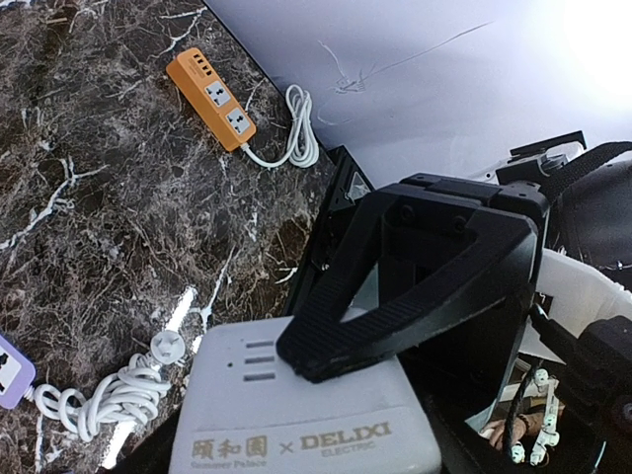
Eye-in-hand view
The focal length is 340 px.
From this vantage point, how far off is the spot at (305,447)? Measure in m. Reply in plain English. The depth at the spot at (305,447) is 0.057 metres.
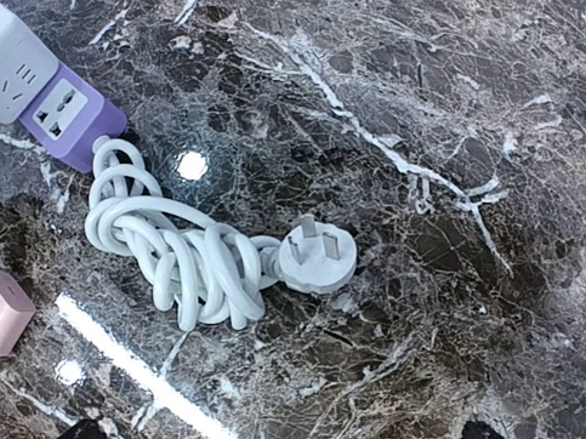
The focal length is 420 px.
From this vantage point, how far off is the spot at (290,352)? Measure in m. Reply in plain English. The depth at the spot at (290,352) is 0.217 metres.
